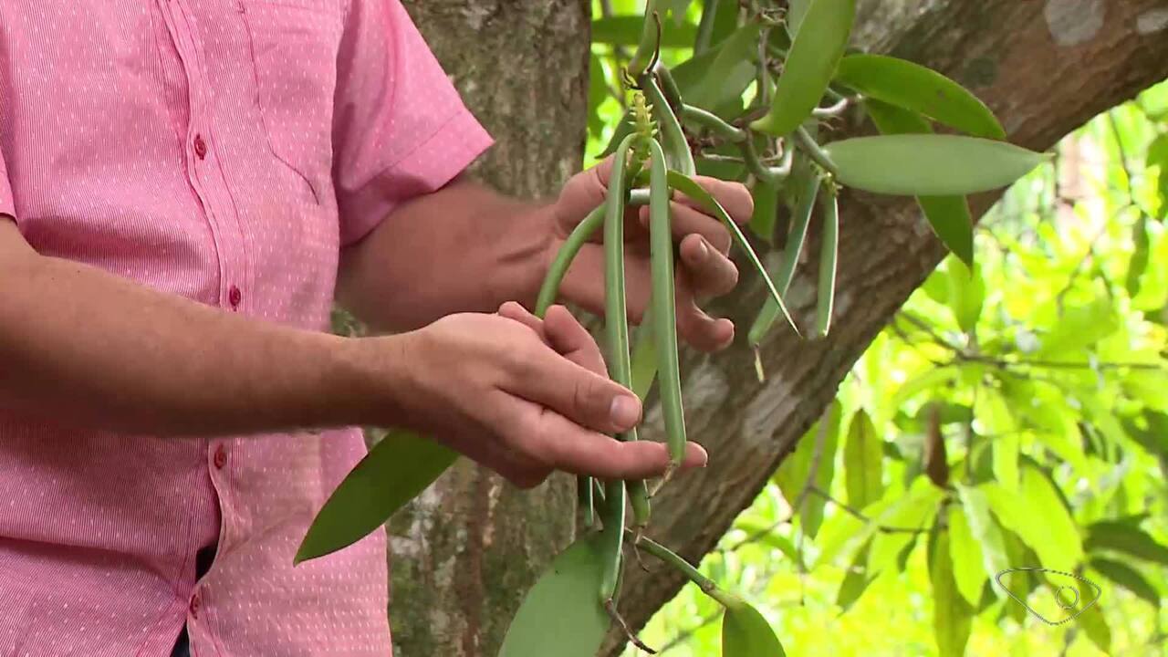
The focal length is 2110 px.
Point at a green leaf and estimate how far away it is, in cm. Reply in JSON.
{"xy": [929, 162], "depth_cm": 116.7}
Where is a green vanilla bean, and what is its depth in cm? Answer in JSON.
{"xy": [617, 361], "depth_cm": 97.4}
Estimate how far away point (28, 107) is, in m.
1.189
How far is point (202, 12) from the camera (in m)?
1.301
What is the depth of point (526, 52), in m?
1.684
